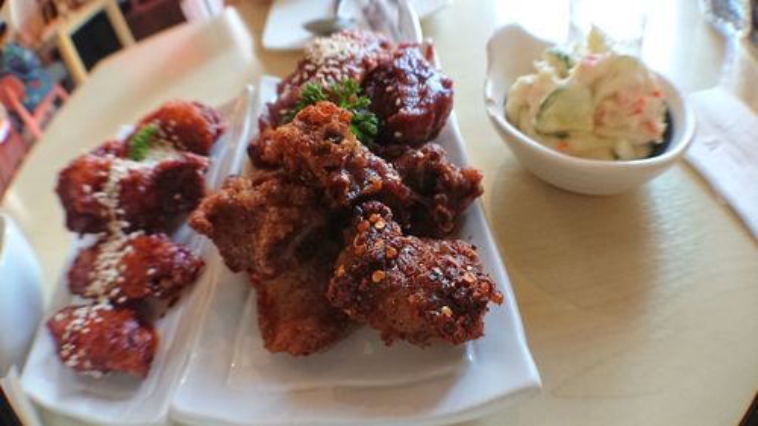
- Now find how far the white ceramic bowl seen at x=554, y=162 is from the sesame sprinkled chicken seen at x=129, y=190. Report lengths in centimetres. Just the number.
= 20.0
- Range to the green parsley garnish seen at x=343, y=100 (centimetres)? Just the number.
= 46.3
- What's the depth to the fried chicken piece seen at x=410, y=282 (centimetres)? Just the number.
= 39.2
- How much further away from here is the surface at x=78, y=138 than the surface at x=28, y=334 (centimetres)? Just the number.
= 14.6
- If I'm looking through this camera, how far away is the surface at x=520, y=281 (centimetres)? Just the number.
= 45.4
